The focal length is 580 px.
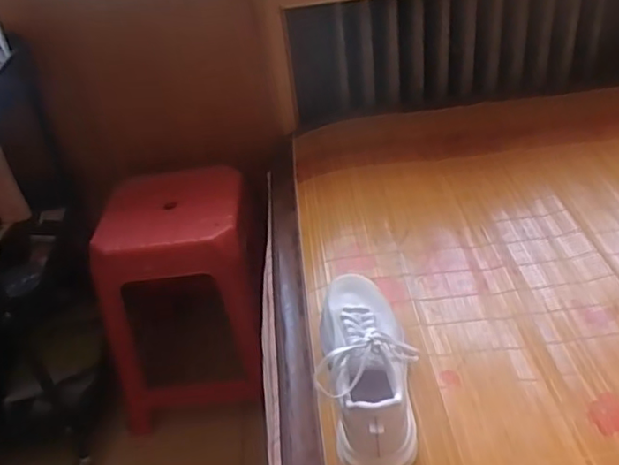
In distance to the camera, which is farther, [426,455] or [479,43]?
[479,43]

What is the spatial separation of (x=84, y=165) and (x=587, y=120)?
3.846 feet

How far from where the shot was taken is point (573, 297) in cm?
81.4

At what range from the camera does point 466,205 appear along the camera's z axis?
39.80 inches

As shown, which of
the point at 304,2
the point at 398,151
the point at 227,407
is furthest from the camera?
the point at 227,407

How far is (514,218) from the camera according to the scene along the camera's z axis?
0.97 meters

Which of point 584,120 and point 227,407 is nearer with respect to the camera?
point 584,120

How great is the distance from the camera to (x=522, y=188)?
1.04 m

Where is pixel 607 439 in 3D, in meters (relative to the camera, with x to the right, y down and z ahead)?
(0.325, 0.225, 0.633)

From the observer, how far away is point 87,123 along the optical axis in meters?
1.40

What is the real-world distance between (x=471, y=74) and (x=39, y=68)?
40.91 inches

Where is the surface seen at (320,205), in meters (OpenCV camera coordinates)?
(0.021, -0.048, 1.046)

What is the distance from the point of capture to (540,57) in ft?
4.87

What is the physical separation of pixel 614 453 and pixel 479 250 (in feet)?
1.19

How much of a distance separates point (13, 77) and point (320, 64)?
0.69 m

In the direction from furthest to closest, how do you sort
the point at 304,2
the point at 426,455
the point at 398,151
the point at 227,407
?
the point at 227,407
the point at 304,2
the point at 398,151
the point at 426,455

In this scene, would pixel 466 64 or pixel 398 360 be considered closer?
pixel 398 360

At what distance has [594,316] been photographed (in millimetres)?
782

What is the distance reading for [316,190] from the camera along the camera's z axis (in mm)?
1087

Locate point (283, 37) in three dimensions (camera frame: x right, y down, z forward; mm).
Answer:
(-59, -436, 1305)

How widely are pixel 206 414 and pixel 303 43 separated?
914 millimetres

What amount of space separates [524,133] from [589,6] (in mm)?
452

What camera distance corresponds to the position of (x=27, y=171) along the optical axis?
136.5cm
